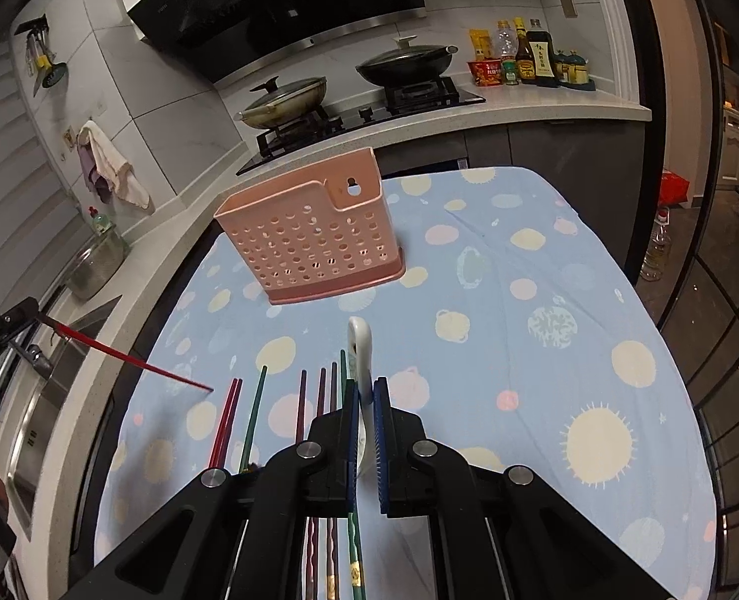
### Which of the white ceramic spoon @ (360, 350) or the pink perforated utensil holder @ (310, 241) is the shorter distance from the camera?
the white ceramic spoon

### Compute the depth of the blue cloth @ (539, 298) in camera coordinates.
28.0 cm

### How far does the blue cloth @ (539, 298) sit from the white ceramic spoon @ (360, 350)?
24.7 cm

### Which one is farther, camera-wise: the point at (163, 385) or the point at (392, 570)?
the point at (163, 385)

